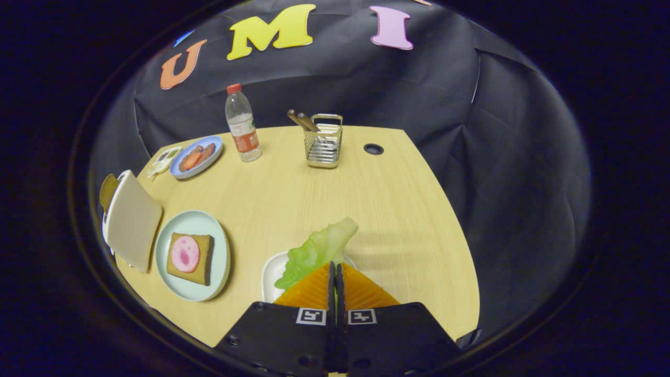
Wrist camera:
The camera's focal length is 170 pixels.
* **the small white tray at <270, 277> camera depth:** 20 centimeters
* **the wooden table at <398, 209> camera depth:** 31 centimeters
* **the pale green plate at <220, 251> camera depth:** 21 centimeters
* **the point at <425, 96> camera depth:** 54 centimeters
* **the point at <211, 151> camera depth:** 39 centimeters
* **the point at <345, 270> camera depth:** 12 centimeters
